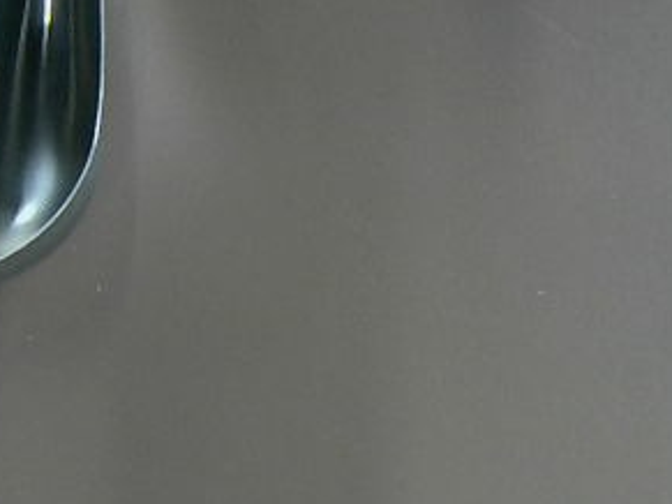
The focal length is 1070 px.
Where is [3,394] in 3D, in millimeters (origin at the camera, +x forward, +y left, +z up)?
(371, 109, -47)

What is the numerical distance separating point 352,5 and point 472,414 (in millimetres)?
140

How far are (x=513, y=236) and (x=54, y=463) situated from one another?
0.553 ft

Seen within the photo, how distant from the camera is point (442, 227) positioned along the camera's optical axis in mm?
349

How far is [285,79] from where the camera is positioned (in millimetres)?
360

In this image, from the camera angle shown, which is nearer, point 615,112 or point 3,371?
point 615,112

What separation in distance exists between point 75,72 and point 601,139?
17.1cm

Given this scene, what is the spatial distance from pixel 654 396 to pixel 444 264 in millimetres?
81

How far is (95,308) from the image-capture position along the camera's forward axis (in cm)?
36.7

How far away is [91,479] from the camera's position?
36.4 centimetres

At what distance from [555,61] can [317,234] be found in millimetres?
97

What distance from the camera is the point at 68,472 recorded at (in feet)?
1.200

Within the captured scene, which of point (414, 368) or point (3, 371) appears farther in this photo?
point (3, 371)

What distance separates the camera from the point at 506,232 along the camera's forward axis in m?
0.345

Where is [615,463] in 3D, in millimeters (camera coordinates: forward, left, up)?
(335, -90, -68)

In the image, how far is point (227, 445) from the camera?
0.357 metres

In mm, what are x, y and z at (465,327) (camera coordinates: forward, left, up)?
(346, -42, -25)

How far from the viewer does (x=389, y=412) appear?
34.9 centimetres

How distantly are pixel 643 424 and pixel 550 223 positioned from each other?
72 mm

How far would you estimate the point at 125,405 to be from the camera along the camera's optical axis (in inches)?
14.31
